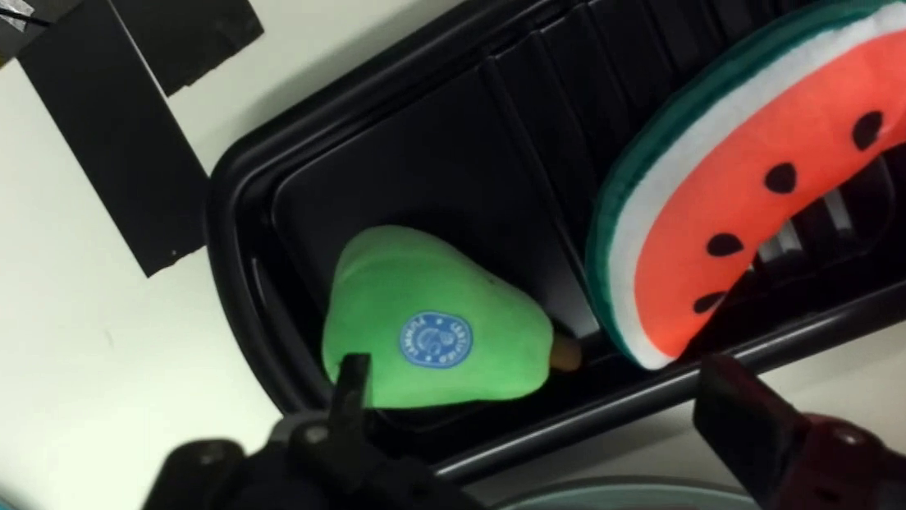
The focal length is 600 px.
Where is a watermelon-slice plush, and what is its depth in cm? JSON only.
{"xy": [819, 93], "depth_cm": 15.0}
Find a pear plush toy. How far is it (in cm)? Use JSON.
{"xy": [455, 333], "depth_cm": 17.9}
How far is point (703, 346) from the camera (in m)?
0.21
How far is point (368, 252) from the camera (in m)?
0.20
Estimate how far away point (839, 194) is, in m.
0.21
